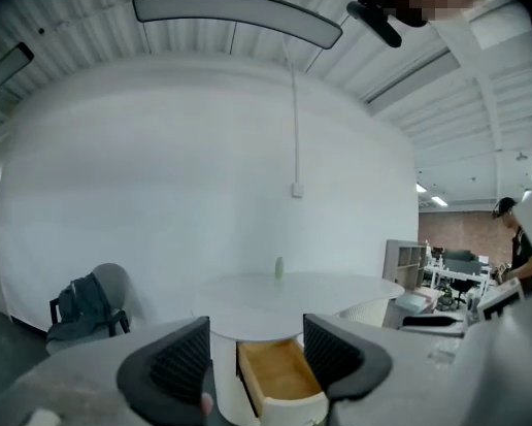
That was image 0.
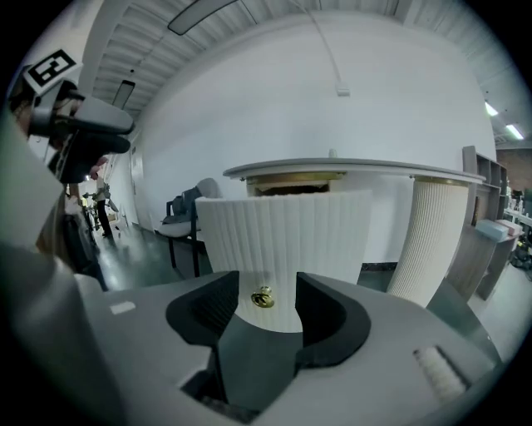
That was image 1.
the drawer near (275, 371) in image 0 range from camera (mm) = 376
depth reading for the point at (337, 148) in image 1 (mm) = 689
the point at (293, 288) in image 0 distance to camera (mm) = 707
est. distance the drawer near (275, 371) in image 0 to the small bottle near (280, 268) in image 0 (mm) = 553
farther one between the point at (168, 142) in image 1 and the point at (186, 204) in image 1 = point at (168, 142) in image 1
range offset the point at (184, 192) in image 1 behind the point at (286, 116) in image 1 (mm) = 297
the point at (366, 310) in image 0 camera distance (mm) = 681
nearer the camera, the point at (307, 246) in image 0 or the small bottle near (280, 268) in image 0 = small bottle near (280, 268) in image 0
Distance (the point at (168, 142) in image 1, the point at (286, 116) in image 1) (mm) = 1455
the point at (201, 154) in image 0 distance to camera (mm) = 888
